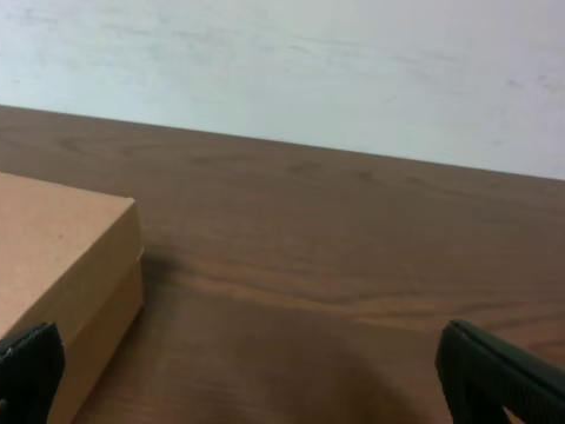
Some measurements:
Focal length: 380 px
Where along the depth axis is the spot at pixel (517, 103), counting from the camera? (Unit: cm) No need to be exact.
approx. 57 cm
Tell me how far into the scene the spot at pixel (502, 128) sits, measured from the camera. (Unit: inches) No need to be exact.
approx. 23 in
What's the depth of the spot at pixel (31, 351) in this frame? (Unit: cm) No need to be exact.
approx. 7 cm
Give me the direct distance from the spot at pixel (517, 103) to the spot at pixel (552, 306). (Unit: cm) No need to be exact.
approx. 32 cm
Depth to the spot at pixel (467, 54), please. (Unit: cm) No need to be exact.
approx. 53 cm
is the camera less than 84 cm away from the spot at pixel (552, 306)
yes
